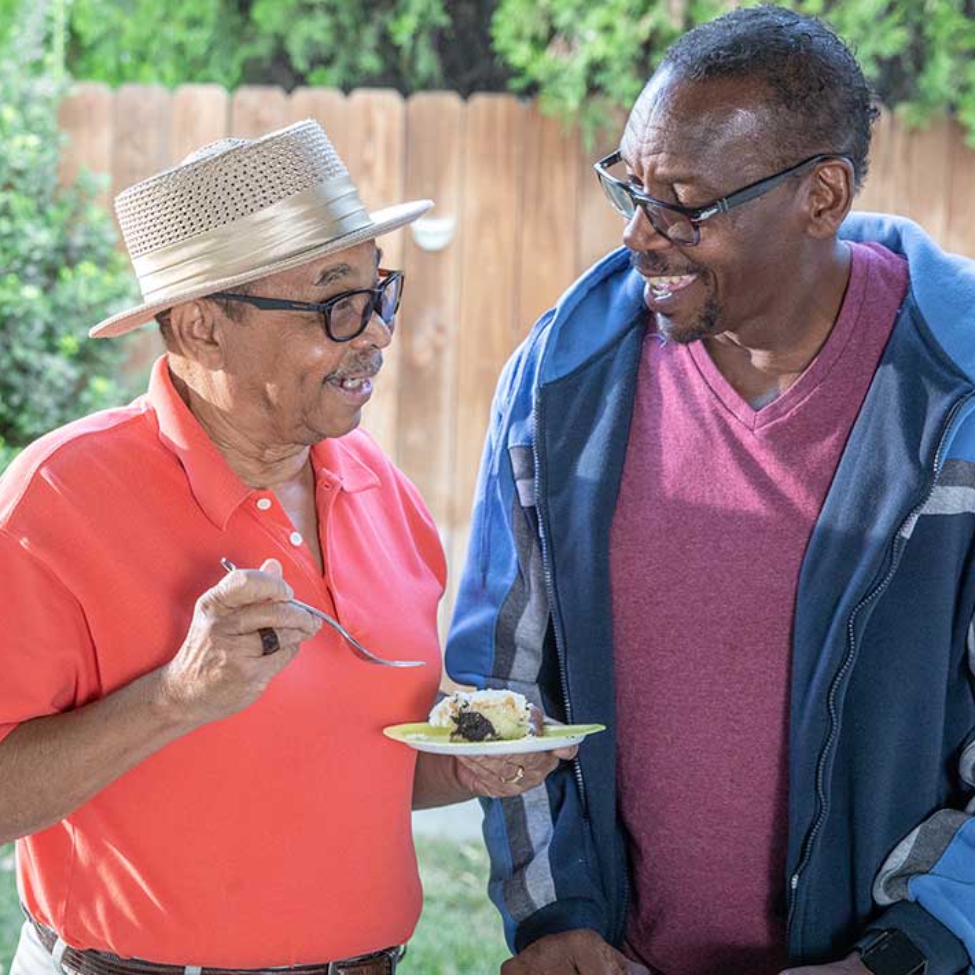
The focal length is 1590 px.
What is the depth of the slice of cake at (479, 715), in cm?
225.6
